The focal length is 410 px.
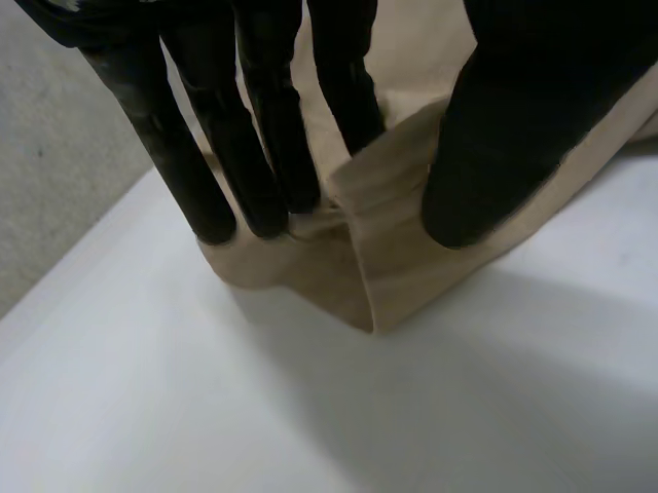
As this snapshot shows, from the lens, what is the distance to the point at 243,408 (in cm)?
27.1

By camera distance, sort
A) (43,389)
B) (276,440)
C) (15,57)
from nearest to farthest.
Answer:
(276,440) < (43,389) < (15,57)

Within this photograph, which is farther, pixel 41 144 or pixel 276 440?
pixel 41 144

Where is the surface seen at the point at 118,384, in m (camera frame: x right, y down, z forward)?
(-0.176, 0.112, 0.334)

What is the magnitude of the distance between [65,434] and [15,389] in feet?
0.350

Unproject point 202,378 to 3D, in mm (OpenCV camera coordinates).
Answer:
(-96, 97, 302)

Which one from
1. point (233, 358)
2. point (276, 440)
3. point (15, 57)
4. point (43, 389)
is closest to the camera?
point (276, 440)

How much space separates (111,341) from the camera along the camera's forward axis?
0.372 metres

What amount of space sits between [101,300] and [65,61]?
11.82 inches

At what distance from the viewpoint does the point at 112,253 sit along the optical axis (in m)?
0.467

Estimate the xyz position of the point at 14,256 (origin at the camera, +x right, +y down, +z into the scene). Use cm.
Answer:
(-38.7, 0.8, 49.1)

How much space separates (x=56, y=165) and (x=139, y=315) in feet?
0.861

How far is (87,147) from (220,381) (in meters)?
0.394

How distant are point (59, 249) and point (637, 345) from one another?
59.8 cm

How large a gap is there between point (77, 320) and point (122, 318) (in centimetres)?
7.0

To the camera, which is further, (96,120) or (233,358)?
(96,120)

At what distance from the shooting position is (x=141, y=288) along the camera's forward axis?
40.3 centimetres

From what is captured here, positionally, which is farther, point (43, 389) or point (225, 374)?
point (43, 389)

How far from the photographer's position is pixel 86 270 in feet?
1.540

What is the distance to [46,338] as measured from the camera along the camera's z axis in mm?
418

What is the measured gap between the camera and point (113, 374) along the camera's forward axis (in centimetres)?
34.4

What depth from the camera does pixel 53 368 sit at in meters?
0.383

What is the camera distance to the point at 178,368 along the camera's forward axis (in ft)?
1.041
